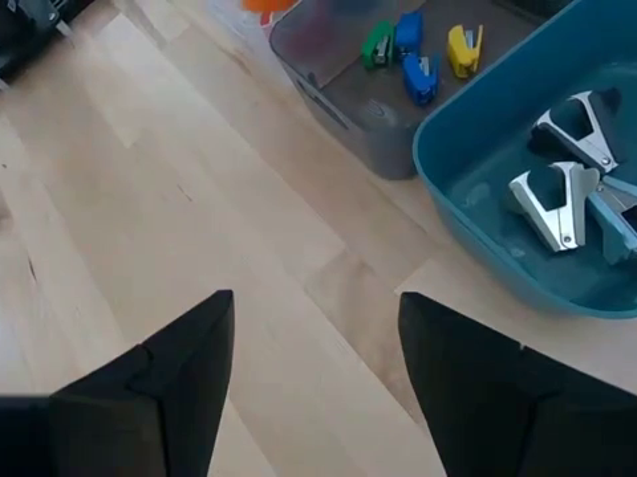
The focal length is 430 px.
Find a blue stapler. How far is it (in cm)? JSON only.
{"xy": [420, 73], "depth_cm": 33.6}
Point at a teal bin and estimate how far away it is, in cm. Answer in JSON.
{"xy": [625, 45], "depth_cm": 28.8}
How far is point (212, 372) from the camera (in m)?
0.084
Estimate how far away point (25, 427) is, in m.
0.034
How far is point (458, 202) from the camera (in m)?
0.307
